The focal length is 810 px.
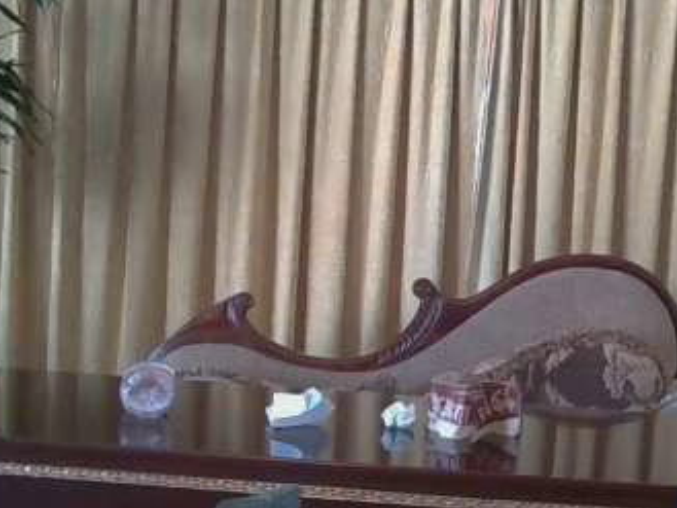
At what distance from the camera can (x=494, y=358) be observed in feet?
7.286

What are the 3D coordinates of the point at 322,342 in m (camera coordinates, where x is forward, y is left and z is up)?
(3.030, 0.053, -0.332)

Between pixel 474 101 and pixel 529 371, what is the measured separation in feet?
4.001

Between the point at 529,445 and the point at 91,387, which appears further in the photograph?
the point at 91,387

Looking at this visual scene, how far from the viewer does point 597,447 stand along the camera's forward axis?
3.174ft

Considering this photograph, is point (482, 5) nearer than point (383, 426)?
No

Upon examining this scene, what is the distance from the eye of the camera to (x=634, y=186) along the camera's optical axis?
291.8 centimetres

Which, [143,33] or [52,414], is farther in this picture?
[143,33]

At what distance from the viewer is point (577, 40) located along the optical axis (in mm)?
2963

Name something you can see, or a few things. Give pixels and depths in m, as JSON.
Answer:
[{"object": "bottle", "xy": [147, 389], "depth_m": 1.024}]

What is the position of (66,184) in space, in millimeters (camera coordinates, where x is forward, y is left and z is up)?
(3211, 1000, 255)

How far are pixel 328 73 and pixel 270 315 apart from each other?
92.7cm

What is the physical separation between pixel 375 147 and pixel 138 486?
2248 mm

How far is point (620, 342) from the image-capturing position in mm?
2120

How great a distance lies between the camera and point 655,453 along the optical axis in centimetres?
94.0

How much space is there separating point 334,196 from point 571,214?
0.888 m

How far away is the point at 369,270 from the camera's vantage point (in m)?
3.024

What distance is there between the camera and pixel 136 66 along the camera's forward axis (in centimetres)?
318.1
